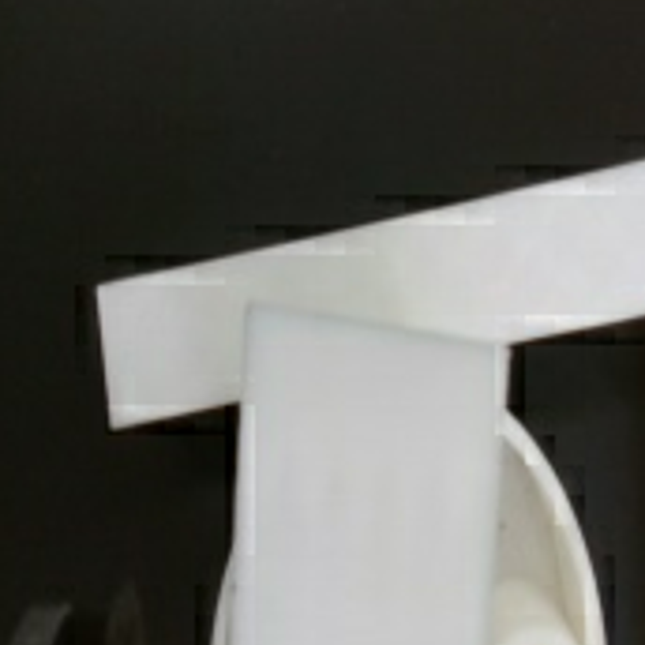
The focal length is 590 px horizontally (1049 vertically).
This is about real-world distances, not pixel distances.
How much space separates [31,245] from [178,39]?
0.055 metres

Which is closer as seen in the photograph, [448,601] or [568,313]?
[448,601]

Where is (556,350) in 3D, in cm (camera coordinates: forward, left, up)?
(16.9, -6.8, -0.5)

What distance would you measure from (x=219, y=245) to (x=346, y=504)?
10.7 cm

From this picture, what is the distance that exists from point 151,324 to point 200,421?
0.036m

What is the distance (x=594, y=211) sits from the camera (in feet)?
0.453

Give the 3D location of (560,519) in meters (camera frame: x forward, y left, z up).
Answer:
(0.144, -0.059, -0.028)

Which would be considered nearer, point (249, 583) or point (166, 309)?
point (249, 583)

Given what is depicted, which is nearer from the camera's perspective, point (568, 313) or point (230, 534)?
point (568, 313)

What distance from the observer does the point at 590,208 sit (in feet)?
0.453

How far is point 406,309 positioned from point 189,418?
0.238 feet

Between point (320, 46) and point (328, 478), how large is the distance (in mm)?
108

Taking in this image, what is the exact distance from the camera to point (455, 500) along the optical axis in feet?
0.250

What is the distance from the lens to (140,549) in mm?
182

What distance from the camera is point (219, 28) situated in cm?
17.1

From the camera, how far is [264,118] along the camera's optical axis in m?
0.172

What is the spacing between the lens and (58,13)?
0.175 m

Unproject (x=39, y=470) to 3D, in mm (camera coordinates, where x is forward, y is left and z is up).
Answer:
(183, 85, -25)

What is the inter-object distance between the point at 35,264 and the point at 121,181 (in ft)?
0.097

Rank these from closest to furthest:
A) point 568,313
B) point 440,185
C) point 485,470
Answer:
point 485,470 < point 568,313 < point 440,185

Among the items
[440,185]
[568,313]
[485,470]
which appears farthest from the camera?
[440,185]

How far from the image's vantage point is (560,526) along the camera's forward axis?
147mm

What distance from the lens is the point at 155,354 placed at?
14.7 centimetres
